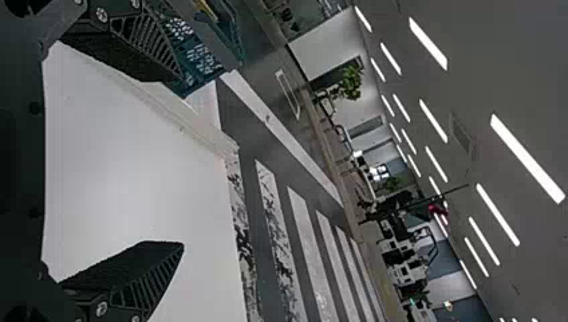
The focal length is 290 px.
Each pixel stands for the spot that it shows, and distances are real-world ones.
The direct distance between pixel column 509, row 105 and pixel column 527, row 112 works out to 30 cm.
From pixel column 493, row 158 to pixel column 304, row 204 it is 312 cm.
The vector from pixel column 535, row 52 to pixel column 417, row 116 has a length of 583 cm.
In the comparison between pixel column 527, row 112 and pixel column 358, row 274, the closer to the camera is pixel column 527, row 112.
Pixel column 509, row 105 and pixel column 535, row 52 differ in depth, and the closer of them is pixel column 535, row 52.
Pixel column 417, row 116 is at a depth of 824 cm.
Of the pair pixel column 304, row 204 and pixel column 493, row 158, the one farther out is pixel column 493, row 158.
